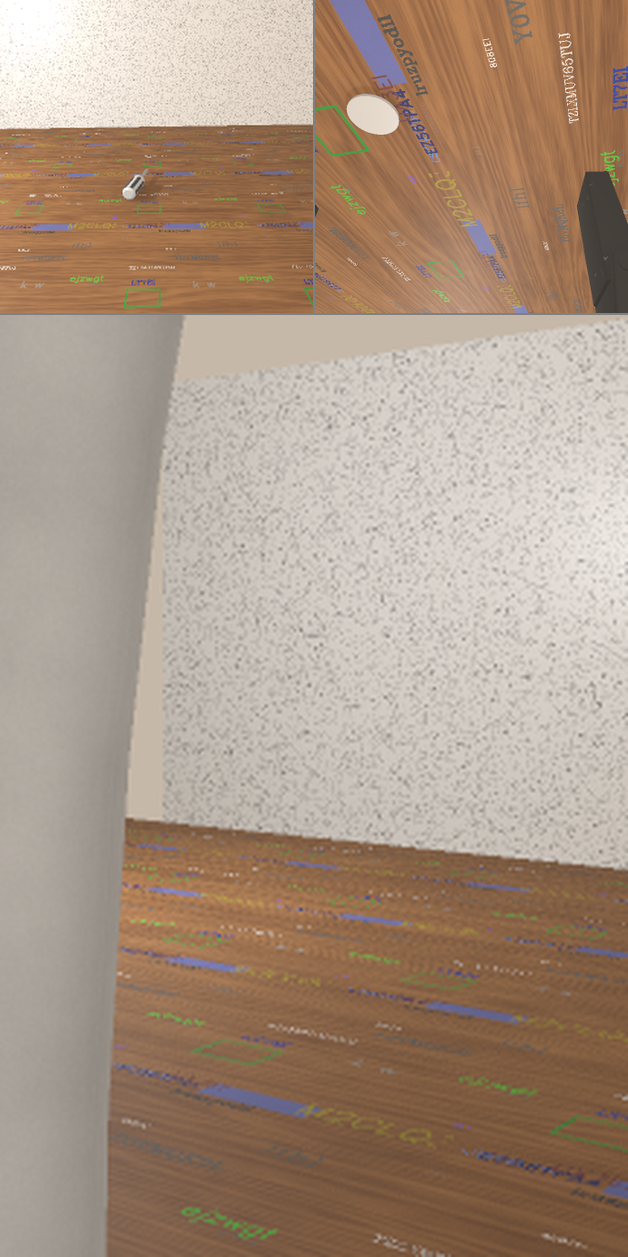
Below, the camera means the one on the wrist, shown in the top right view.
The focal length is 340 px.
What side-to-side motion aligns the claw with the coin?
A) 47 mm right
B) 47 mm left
B
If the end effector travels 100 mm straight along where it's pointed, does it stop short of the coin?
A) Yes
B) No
B
